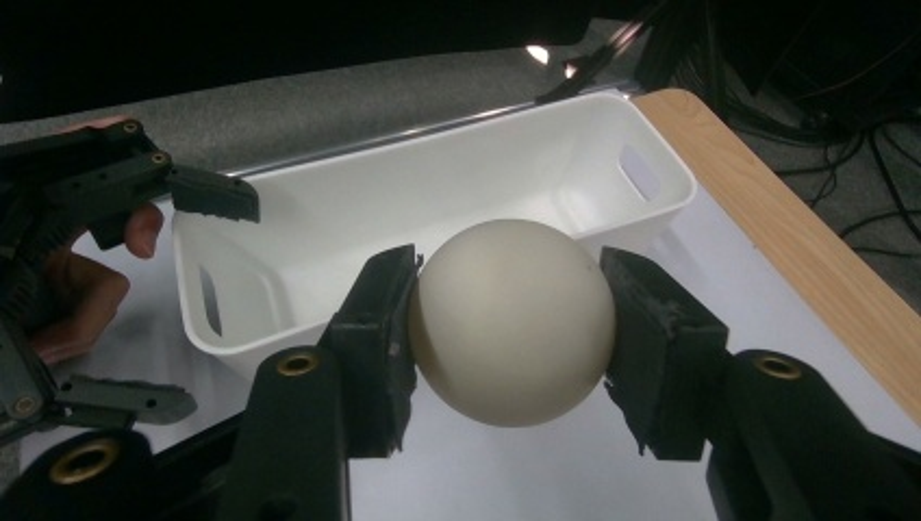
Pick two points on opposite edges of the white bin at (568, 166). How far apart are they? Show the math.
Actual size ≈ 28.0 cm
Edge pixels: (180, 299), (664, 143)
Size in the image = √((664 − 180)² + (299 − 143)²) = 509 px
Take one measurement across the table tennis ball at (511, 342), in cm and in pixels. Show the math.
Actual size ≈ 3.9 cm
Edge pixels: (511, 220), (511, 424)
Size in the image = 424 − 220 = 204 px
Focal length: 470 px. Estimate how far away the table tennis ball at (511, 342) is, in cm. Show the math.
Distance from the camera = focal length × actual size / size in the image = 470 × 3.9 / 204 = 9.0 cm
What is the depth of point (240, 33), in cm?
109.7
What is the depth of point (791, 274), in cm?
38.0
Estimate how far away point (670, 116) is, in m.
0.477
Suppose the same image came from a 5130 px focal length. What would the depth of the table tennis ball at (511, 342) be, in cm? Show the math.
Distance from the camera = focal length × actual size / size in the image = 5130 × 3.9 / 204 = 98.1 cm
